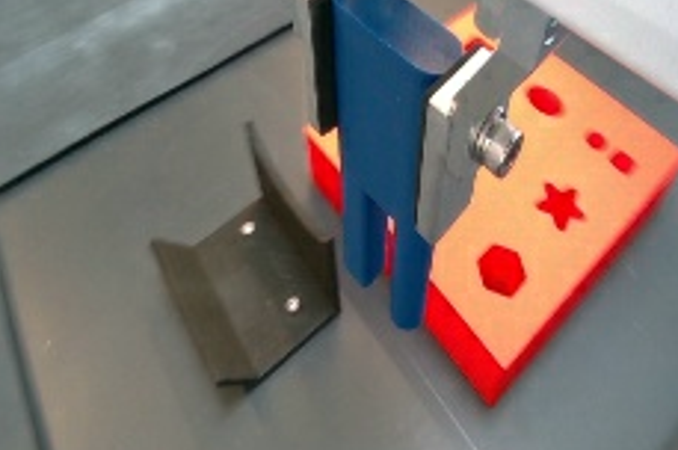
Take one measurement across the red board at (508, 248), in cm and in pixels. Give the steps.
Real size ≈ 23.2 cm
Opposite edges: (439, 339), (620, 104)
Size in pixels = √((620 − 439)² + (339 − 104)²) = 297 px
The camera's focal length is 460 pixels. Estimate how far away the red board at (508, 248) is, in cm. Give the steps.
Distance from the camera = focal length × real size / size in pixels = 460 × 23.2 / 297 = 35.9 cm
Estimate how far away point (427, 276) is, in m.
0.170
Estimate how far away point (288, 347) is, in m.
0.359
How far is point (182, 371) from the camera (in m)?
0.360
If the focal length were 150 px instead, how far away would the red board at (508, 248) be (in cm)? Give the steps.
Distance from the camera = focal length × real size / size in pixels = 150 × 23.2 / 297 = 11.7 cm
